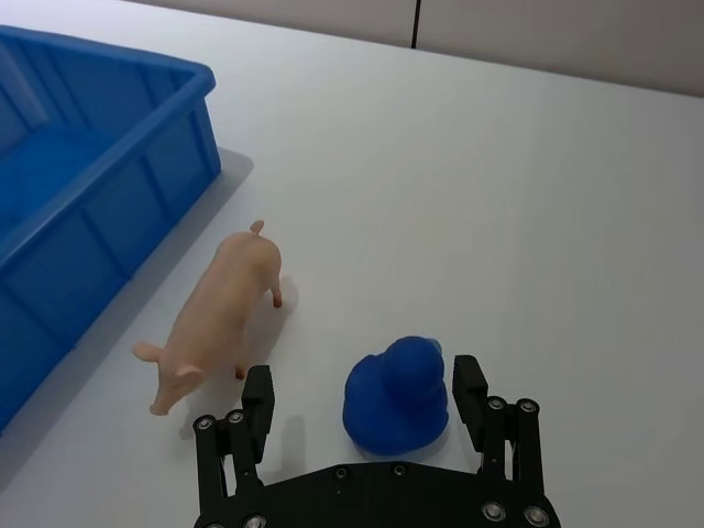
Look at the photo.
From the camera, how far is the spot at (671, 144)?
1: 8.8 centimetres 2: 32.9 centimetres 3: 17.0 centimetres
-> 2
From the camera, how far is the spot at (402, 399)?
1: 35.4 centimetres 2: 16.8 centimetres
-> 2
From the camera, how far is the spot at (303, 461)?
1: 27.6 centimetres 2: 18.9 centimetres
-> 2
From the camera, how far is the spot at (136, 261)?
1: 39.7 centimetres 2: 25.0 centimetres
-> 2
